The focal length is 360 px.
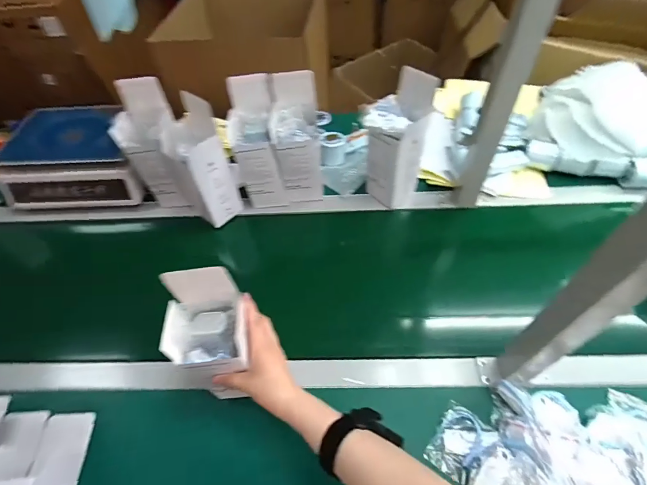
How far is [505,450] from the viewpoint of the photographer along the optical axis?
1.510 feet

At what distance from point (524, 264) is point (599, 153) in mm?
280

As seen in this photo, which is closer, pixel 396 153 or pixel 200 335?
pixel 200 335

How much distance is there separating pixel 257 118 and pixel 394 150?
247mm

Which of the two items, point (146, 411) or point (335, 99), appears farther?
point (335, 99)

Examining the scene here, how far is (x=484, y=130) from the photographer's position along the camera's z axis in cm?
59.6

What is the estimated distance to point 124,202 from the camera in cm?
76.1

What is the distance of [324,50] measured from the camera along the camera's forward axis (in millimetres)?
1225

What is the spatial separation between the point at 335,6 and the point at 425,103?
4.805 ft

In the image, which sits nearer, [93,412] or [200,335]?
[200,335]

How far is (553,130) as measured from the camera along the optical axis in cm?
71.9

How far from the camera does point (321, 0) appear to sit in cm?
106.8

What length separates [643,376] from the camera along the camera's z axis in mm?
668

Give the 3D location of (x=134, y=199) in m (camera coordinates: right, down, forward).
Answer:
(-0.388, -0.089, 0.748)

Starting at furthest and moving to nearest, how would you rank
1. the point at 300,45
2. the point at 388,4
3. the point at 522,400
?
the point at 388,4, the point at 300,45, the point at 522,400

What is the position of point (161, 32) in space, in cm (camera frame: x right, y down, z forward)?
(-49.1, -63.7, 110.4)

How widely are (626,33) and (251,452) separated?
1.708 meters

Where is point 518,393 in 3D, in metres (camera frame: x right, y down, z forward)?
(0.265, 0.205, 0.495)

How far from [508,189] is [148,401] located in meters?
0.812

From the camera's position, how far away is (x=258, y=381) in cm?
43.4

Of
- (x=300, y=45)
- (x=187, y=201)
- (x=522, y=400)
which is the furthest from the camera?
(x=300, y=45)

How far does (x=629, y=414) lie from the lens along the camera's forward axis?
19.01 inches

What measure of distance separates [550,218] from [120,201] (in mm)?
923
